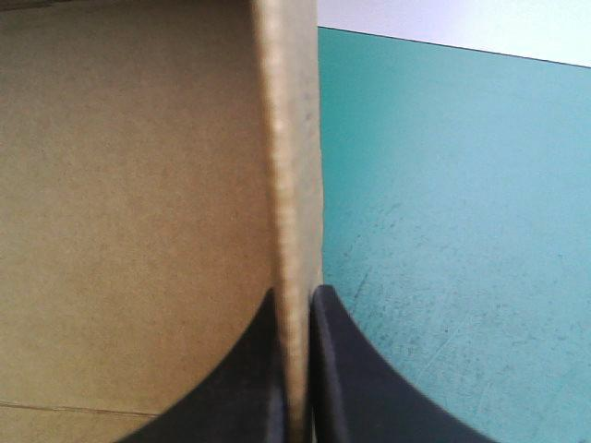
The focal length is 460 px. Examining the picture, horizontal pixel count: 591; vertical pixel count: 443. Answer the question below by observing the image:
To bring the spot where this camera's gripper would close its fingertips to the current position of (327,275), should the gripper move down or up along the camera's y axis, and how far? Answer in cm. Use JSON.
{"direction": "down", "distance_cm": 3.8}

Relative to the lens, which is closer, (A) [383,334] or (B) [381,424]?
(B) [381,424]

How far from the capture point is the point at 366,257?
425 millimetres

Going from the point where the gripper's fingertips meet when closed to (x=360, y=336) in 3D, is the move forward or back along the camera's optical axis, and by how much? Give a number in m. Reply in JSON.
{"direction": "back", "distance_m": 0.031}

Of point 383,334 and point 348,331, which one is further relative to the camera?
point 383,334

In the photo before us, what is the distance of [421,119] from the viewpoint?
1.589 ft

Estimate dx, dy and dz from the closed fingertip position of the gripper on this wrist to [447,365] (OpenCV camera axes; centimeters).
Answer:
(12.2, 10.2, 25.0)

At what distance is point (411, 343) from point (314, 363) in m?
0.314

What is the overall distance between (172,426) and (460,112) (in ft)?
1.558

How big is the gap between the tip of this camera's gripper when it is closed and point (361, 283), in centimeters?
30.2

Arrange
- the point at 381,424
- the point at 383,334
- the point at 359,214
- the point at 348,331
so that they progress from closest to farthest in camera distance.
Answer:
1. the point at 381,424
2. the point at 348,331
3. the point at 383,334
4. the point at 359,214

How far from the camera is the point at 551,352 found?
0.363 meters

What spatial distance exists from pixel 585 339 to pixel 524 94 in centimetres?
24.6

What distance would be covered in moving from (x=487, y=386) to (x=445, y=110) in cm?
27.1

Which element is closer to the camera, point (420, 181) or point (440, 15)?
point (420, 181)

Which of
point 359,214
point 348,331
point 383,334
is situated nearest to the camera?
point 348,331

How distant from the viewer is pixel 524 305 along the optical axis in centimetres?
38.2

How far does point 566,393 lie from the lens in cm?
34.8

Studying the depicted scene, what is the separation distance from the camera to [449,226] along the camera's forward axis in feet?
1.393

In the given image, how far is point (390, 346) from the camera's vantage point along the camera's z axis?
386 millimetres

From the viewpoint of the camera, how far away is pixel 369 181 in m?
0.461

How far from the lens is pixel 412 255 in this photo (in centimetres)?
41.9

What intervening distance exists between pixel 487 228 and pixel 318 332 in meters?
0.365

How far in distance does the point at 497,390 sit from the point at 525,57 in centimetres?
34.7

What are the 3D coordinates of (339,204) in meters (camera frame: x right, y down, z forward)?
(0.045, 0.005, 0.456)

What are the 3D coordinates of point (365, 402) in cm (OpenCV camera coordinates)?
(1.1, 3.1, 7.0)

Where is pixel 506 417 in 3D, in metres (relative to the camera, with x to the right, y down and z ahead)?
(0.160, 0.165, 0.348)
